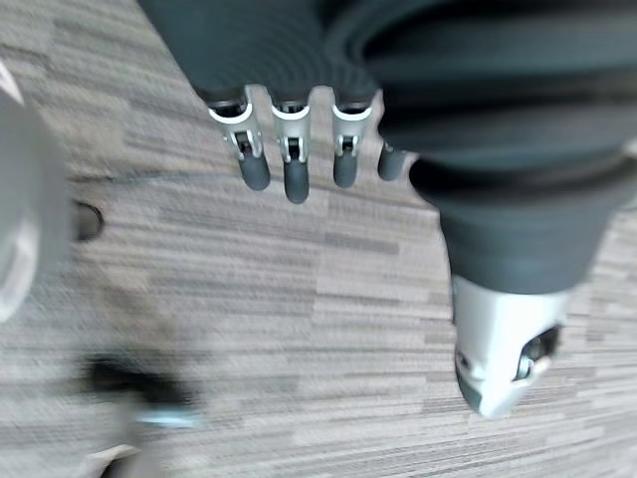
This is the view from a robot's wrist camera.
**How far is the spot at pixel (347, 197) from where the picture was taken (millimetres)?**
658 millimetres.

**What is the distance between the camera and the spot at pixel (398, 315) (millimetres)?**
I'd estimate 725 millimetres.

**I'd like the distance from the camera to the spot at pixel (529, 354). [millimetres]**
It's roughly 167 millimetres from the lens.

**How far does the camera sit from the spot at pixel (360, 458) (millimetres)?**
Around 705 millimetres.

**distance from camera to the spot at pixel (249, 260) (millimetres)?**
The spot at pixel (249, 260) sits about 577 millimetres away.

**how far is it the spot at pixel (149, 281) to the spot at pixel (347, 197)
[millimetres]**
About 410 millimetres, straight-line.

